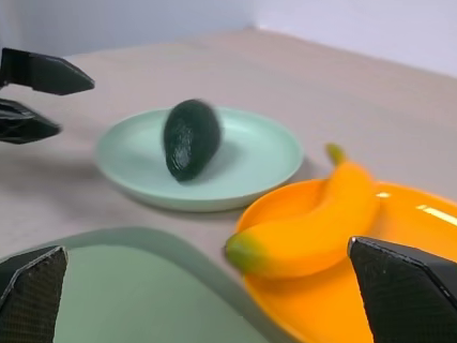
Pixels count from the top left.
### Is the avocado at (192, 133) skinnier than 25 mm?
No.

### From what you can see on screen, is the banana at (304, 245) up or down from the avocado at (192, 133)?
Down.

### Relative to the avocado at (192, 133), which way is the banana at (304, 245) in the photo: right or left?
Right.

